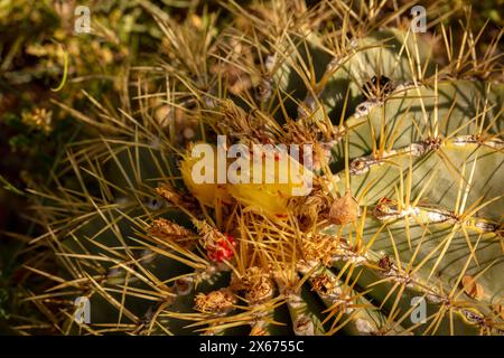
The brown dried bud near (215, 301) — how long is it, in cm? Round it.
2 cm.
